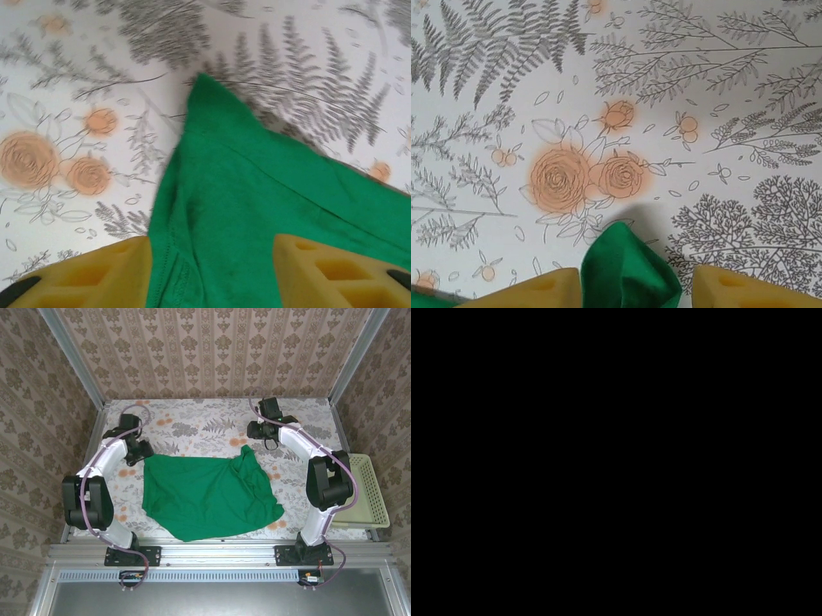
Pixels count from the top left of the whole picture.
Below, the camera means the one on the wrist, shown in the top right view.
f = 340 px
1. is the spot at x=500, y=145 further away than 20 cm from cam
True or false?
true
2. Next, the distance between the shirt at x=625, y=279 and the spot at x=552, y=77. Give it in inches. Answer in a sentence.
The spot at x=552, y=77 lies at a distance from the shirt at x=625, y=279 of about 5.5 in.
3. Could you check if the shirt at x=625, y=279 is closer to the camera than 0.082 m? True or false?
false
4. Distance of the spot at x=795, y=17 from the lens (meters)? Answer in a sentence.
The range from the camera to the spot at x=795, y=17 is 0.201 m.
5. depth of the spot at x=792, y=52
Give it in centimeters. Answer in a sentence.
The distance from the camera to the spot at x=792, y=52 is 19.9 cm.
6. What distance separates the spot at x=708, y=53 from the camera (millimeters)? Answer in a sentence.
Along the camera's viewing axis, the spot at x=708, y=53 is 211 mm out.
